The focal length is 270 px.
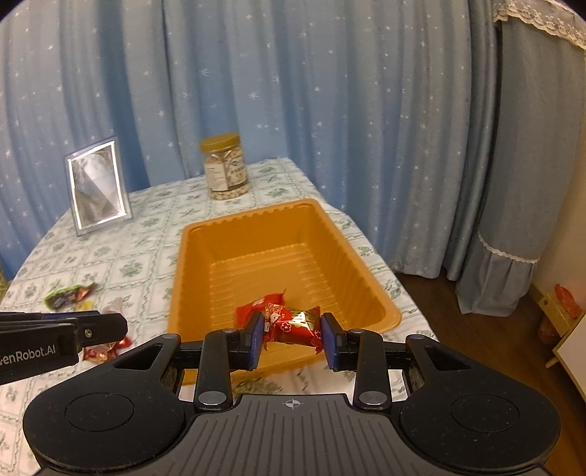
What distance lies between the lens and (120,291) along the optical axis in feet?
1.279

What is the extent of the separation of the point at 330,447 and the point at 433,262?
1.471 meters

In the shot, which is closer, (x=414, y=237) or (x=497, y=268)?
(x=497, y=268)

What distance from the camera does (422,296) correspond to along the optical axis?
51.43 inches

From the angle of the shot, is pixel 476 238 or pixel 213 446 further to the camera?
pixel 476 238

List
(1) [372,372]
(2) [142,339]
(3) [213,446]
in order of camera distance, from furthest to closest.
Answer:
(2) [142,339], (1) [372,372], (3) [213,446]

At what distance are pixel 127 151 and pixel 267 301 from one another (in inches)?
31.19

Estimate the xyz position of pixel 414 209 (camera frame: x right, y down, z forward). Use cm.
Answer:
(58.5, -21.1, 120.5)

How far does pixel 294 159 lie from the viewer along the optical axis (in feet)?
2.955

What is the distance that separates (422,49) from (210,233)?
1.060 meters

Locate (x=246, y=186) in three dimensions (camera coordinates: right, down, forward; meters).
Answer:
(-0.108, -0.160, 0.632)

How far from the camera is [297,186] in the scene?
2.065 ft

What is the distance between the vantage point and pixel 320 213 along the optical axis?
15.54 inches

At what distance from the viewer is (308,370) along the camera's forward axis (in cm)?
26.6

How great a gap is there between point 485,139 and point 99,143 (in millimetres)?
1357

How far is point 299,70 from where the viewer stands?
0.759 m

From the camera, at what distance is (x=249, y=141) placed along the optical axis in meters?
0.813

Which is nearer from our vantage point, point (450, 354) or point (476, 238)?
point (450, 354)

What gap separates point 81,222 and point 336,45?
93.4 centimetres

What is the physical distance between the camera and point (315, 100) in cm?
83.2

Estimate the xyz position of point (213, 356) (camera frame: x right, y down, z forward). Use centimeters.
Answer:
(-2.3, 3.1, 7.6)

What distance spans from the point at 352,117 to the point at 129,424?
1002 millimetres

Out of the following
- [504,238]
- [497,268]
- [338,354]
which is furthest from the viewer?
[497,268]
